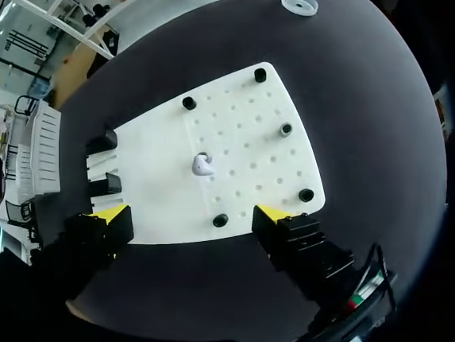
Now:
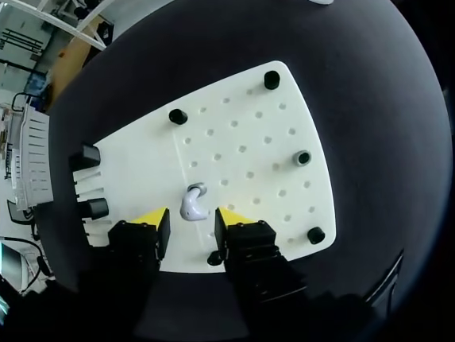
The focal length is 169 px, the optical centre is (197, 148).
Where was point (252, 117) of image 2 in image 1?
[247, 102]
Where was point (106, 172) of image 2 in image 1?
[121, 154]
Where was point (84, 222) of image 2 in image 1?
[93, 205]
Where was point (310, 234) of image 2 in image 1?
[300, 194]
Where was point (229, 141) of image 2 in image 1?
[228, 120]
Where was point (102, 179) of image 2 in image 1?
[117, 161]
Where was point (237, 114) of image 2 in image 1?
[234, 101]
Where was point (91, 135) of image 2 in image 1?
[110, 122]
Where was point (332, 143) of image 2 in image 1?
[311, 121]
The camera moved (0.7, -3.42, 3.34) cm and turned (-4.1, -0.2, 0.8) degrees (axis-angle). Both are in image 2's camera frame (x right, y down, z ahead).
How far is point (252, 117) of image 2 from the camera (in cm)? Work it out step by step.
Same point in image 1: (247, 102)
Lens distortion: small
Corrected for the turn = (247, 102) rotated by (4.1, 0.2, -0.8) degrees = (248, 88)
Parallax in y = 88 - 117 = -29 px
Pixels from centre = 88 - 148 = -60 px
Depth = (focal length × move down - pixels from centre × move ahead) / parallax = (169 × (-3.42) - (-60) × 3.34) / (-29) = (-577.98 - (-200.4)) / (-29) = -377.58 / (-29) = 13.0 cm
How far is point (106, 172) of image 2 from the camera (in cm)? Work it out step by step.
Same point in image 1: (121, 154)
Lens distortion: too large to triangulate
Estimated depth ≈ 17.5 cm
